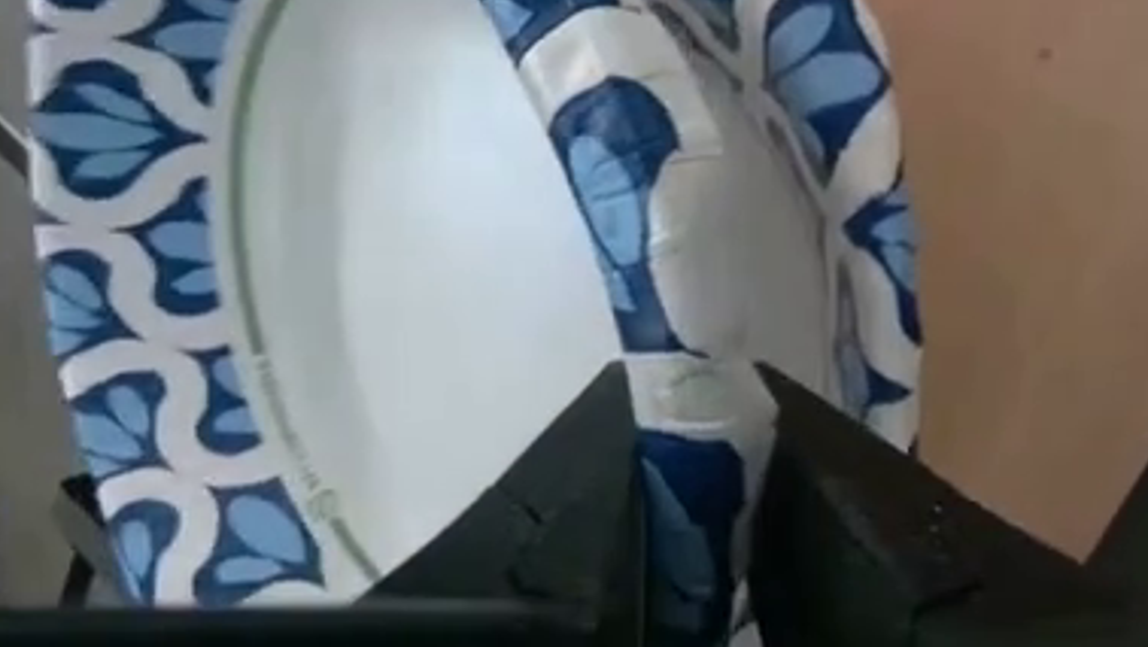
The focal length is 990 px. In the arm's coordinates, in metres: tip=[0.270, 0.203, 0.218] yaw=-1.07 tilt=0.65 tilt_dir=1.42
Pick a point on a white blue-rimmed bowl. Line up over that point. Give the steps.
White blue-rimmed bowl: pixel (426, 56)
Spot straight below the gripper: (874, 349)
Offset right in the image ≈ -0.066 m
Offset up in the image ≈ 0.051 m
Image right, in the arm's axes = (cos(yaw), sin(yaw)) = (cos(-1.07), sin(-1.07)) = (0.480, -0.877)
Image up, in the arm's axes = (-sin(yaw), cos(yaw)) = (0.877, 0.480)
Move = offset right × image right + offset up × image up = -0.066 × (0.480, -0.877) + 0.051 × (0.877, 0.480) = (0.013, 0.082) m
Goal = tip + move = (0.270, 0.203) + (0.013, 0.082) = (0.283, 0.285) m
Length of the move = √(0.013² + 0.082²) = 0.083 m
Lined up already (within 0.02 m)? 0.083 ≥ 0.02, so no
